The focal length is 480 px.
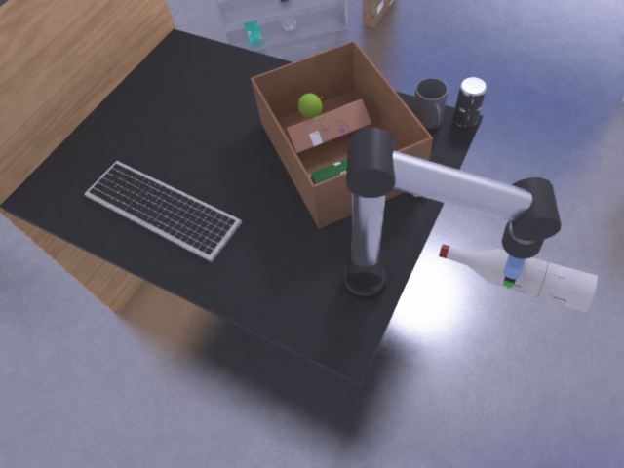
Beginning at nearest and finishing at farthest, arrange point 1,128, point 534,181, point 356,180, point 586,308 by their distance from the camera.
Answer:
point 356,180
point 534,181
point 586,308
point 1,128

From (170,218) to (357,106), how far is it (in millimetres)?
570

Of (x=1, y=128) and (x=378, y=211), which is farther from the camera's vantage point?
(x=1, y=128)

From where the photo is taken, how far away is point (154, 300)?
78.78 inches

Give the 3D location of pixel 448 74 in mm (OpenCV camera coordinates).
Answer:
(714, -837, 2543)

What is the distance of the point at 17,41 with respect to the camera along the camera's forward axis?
1.21 meters

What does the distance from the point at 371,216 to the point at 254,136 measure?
661 mm

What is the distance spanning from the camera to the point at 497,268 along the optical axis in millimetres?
990

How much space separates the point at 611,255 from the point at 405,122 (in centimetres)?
126.3

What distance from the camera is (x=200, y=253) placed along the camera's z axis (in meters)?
1.18

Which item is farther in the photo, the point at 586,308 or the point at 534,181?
the point at 586,308

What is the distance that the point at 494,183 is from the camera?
77.9cm

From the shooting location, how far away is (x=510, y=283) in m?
0.94

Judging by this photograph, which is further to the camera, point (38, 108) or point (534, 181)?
point (38, 108)

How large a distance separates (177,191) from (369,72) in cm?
59.7

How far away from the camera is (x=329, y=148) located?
1331 mm

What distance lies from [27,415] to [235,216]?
125.0cm

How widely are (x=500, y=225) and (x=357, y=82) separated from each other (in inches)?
39.90

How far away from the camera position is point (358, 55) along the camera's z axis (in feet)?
4.28

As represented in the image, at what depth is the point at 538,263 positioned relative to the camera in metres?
0.97

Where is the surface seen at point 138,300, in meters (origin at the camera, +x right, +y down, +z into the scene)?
(-0.717, 0.277, 2.007)

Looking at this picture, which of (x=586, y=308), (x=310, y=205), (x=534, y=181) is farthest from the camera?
(x=310, y=205)

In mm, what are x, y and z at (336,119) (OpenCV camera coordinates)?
(65, -302, 1275)
